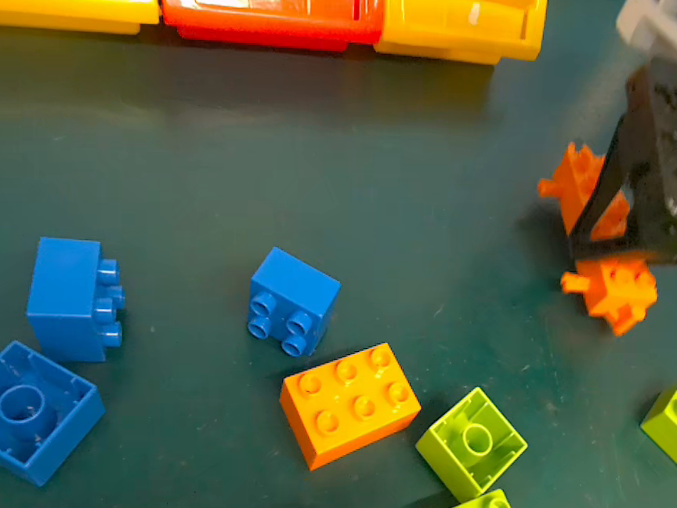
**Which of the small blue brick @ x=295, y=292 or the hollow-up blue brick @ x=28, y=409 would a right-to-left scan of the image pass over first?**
the small blue brick

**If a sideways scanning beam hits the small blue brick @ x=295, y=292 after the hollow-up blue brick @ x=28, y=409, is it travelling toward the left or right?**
right

